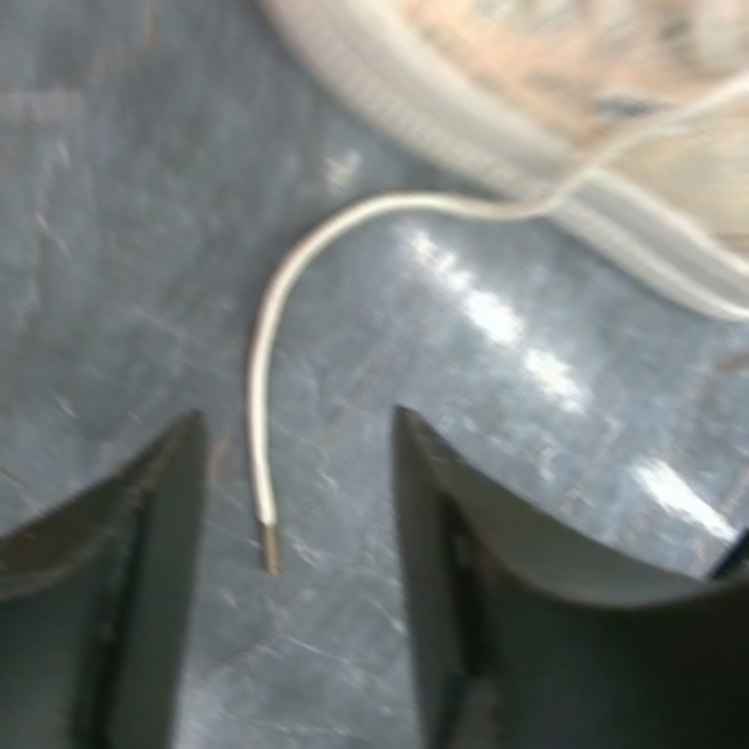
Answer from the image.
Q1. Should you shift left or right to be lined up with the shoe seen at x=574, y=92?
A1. Right

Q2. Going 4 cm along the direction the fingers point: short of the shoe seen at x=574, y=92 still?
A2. Yes

